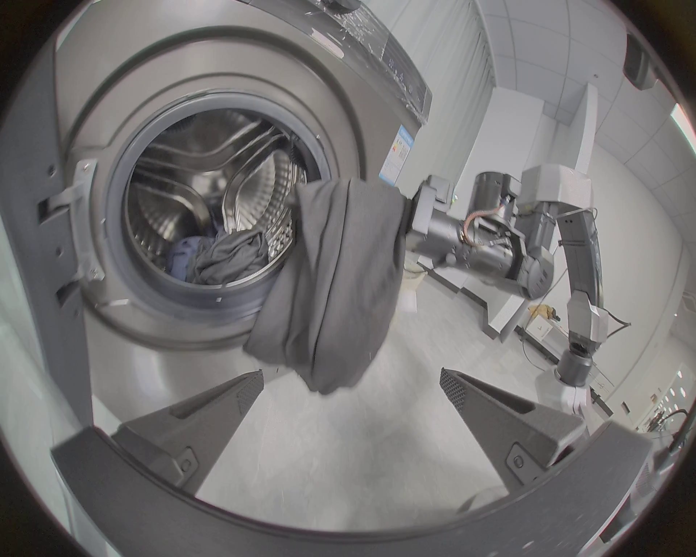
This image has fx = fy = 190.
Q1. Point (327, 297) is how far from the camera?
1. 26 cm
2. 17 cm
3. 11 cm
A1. 2

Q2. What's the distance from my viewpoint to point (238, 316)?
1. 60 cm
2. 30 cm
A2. 2

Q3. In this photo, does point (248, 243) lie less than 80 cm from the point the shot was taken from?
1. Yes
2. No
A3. 1

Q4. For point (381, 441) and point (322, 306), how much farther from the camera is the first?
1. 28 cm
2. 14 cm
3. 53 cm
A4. 1

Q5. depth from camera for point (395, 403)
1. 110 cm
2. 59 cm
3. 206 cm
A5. 2

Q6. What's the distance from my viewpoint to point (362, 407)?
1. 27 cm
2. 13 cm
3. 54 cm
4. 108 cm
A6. 3

